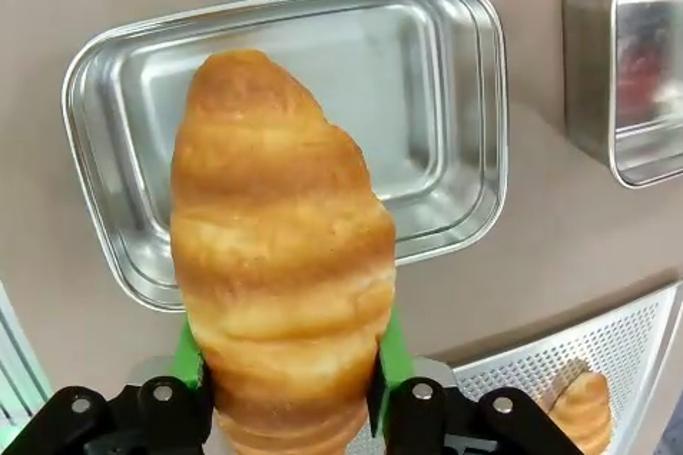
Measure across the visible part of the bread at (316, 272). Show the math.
Real span: about 5.2 cm
Edges: (175, 272), (394, 272)
Span in the image = 394 - 175 = 219 px
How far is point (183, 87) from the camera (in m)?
0.24
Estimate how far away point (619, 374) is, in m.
0.40
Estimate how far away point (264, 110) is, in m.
0.11
